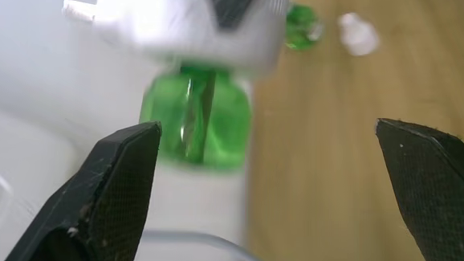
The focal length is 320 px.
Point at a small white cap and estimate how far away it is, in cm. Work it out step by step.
Location: (360, 37)
Opposite edges: (343, 43), (370, 24)
Apparent size = sqrt((370 - 343)**2 + (43 - 24)**2) = 33 px
Real size ~ 3.4 cm
Distance = focal length * real size / apparent size = 320 * 3.4 / 33 = 33.0 cm
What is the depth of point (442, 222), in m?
0.068
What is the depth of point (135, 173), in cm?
7.6
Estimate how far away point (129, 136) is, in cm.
7.8
